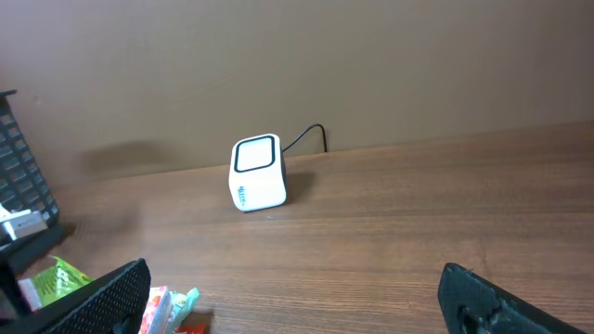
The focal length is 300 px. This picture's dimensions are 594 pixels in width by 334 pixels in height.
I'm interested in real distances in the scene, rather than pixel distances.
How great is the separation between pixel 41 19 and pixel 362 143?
0.742 m

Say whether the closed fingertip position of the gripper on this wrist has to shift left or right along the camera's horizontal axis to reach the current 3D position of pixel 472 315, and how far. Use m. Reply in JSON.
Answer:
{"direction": "right", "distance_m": 0.047}

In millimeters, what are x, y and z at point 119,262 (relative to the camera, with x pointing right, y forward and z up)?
(-272, 464, -149)

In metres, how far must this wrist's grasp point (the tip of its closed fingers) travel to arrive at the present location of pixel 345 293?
0.244

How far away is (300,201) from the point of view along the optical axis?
492 millimetres

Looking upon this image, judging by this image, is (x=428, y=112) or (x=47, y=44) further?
(x=47, y=44)

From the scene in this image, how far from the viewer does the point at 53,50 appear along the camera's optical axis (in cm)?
68.0

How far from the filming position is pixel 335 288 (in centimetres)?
32.1

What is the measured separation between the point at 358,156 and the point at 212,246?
319 millimetres

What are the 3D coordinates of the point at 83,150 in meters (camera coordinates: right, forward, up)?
(-0.569, 0.807, 0.042)

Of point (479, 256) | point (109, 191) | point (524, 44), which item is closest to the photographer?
point (479, 256)

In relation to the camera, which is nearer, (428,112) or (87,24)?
(428,112)

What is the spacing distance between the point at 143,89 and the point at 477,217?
2.250 feet

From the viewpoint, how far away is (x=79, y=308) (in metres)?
0.065

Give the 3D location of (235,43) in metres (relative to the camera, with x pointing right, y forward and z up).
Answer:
(-0.114, 0.579, 0.238)

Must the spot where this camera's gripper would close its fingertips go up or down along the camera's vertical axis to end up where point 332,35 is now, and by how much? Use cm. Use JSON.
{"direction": "up", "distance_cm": 26.7}

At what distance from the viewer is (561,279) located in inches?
10.58

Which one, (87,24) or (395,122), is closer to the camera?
(395,122)

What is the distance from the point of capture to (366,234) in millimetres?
385

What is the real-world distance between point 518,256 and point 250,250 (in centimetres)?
30.9

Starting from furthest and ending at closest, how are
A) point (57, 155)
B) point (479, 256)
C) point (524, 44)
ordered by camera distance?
point (57, 155)
point (524, 44)
point (479, 256)

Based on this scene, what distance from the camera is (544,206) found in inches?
13.92

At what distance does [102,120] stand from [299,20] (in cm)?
54.9

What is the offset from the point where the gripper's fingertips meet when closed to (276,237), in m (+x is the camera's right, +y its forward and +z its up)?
(-0.025, 0.329, -0.066)

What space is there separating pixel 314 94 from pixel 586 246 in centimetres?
44.7

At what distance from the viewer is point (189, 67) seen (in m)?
0.625

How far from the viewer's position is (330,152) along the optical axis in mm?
634
